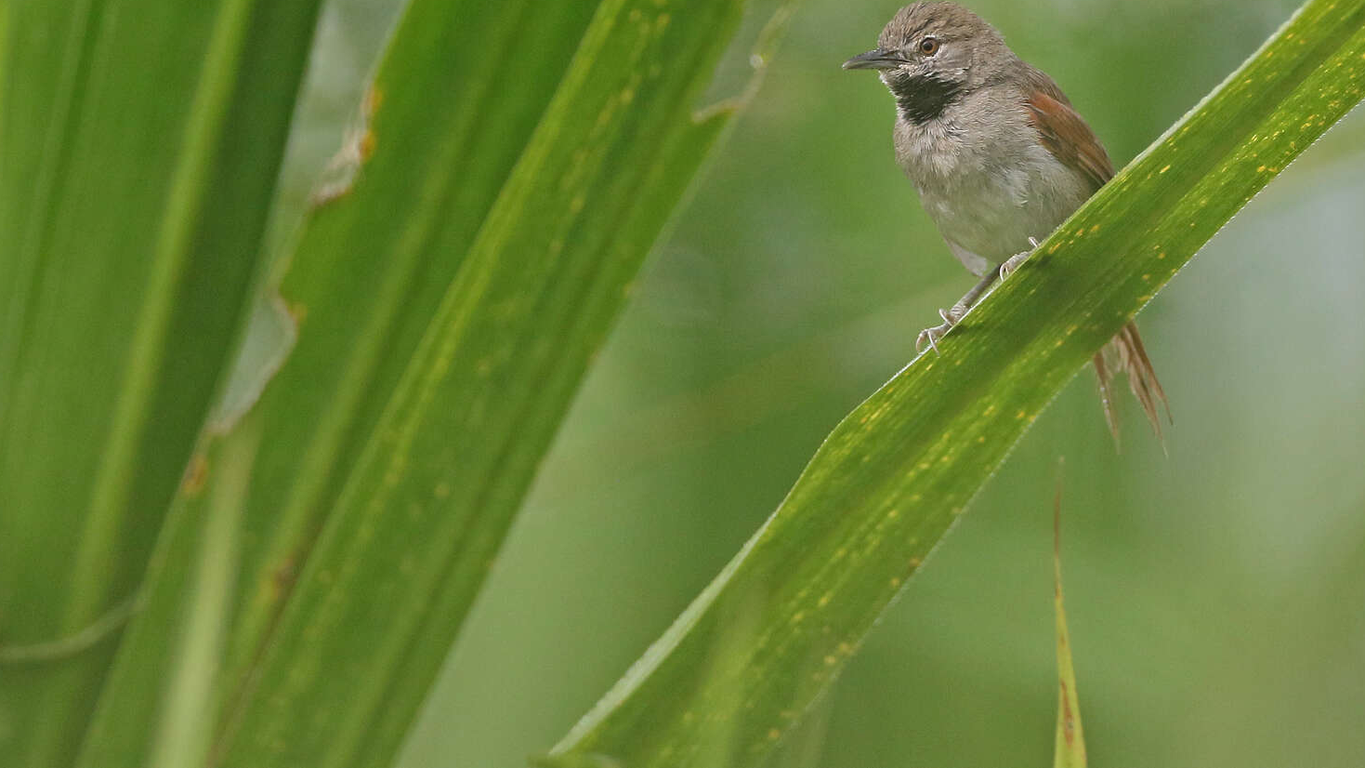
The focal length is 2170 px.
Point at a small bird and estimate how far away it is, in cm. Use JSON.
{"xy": [993, 161], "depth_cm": 50.2}
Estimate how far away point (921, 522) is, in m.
0.324
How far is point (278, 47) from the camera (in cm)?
34.9
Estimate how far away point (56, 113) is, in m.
0.352
